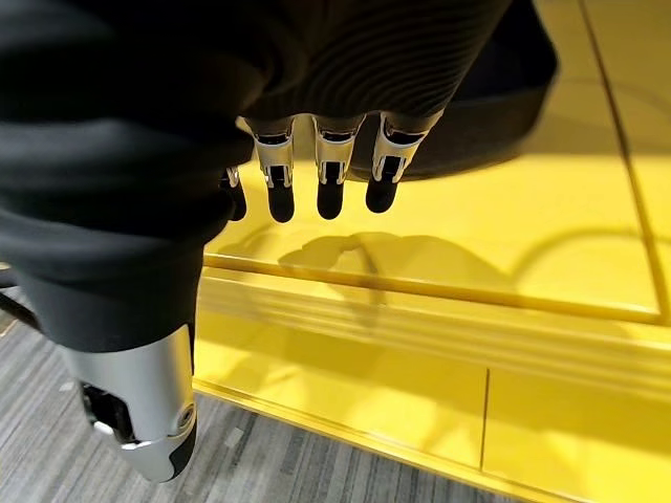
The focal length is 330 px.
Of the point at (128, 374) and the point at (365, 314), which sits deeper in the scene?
point at (365, 314)
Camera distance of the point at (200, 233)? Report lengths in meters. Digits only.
0.06
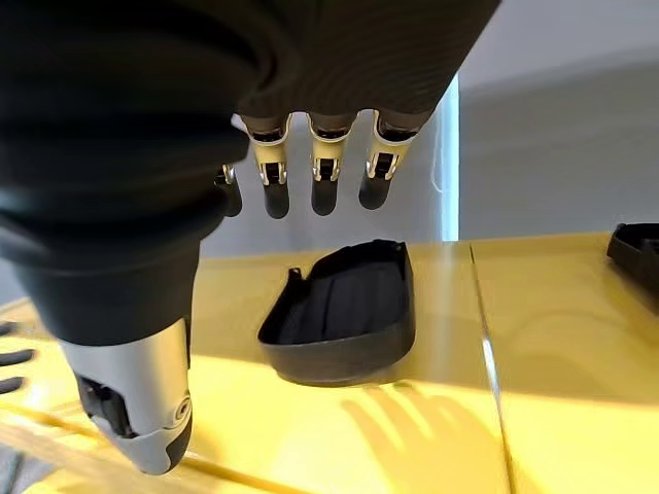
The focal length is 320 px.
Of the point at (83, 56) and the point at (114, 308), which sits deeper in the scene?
point at (114, 308)
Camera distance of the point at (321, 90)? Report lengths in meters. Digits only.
0.08
